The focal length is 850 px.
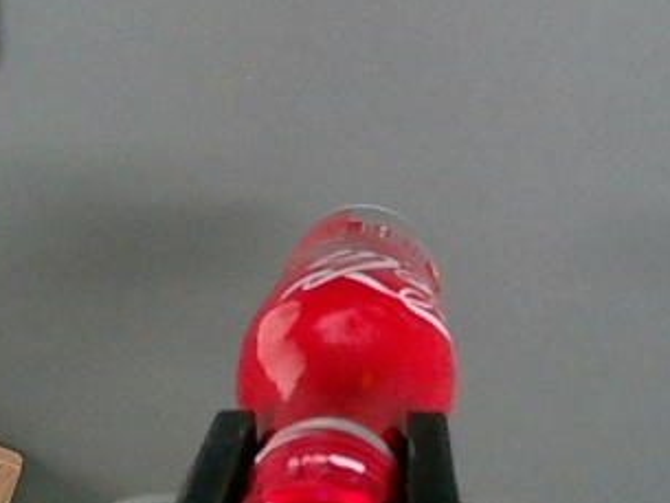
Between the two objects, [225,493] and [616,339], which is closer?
[225,493]

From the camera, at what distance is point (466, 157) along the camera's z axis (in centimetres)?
57.2

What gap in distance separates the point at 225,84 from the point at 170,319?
0.574 ft

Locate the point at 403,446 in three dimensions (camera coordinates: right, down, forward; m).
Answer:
(0.012, 0.034, 0.152)

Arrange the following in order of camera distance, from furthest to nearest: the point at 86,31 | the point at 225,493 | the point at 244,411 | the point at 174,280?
the point at 174,280, the point at 86,31, the point at 244,411, the point at 225,493

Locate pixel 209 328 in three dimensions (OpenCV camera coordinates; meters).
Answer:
(-0.089, 0.054, 0.619)

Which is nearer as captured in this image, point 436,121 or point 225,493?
point 225,493

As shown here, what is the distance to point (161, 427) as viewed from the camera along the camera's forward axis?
2.123ft

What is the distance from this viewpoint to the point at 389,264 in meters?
0.207

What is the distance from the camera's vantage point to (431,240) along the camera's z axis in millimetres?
593

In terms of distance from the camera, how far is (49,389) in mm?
638

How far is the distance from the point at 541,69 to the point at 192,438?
0.369 meters

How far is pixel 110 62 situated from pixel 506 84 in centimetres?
26.3

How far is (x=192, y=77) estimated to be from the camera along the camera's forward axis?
0.558 meters

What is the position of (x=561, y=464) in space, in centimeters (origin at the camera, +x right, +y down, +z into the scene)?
(17.2, 16.1, 65.3)

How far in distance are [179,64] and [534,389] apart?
1.133 feet

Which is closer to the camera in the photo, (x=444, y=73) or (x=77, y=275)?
(x=444, y=73)

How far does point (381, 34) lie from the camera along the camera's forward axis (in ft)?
1.788

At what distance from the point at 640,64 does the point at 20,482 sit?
0.544m

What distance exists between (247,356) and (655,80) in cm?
45.8

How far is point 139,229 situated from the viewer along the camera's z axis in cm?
59.5

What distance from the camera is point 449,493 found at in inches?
4.82

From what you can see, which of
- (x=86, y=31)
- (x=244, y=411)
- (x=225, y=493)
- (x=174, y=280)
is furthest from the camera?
(x=174, y=280)
